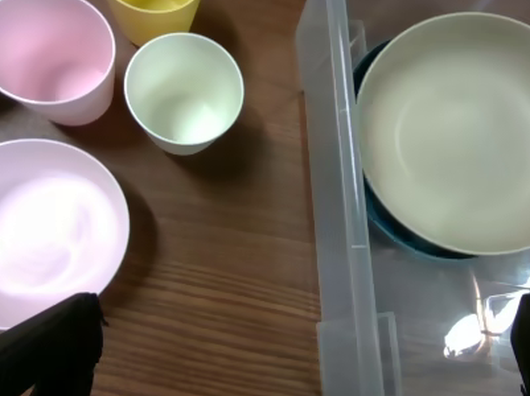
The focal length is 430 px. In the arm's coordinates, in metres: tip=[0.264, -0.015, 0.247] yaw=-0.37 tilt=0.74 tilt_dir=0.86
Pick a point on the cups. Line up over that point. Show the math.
Cups: pixel (183, 89)
Where the gripper would land: (211, 276)
Error right in the image ~ -0.032 m
Error up in the image ~ 0.149 m
Image right, in the arm's axes = (cos(yaw), sin(yaw)) = (cos(-0.37), sin(-0.37)) = (0.932, -0.362)
Image up, in the arm's axes = (-sin(yaw), cos(yaw)) = (0.362, 0.932)
Move = error right * image right + error up * image up = -0.032 * (0.932, -0.362) + 0.149 * (0.362, 0.932) = (0.024, 0.150) m
New position = tip + move = (0.264, -0.015) + (0.024, 0.150) = (0.288, 0.135) m
Length of the move = sqrt(0.024**2 + 0.150**2) = 0.152 m
Lined up already (within 0.02 m)? 0.152 >= 0.02, so no
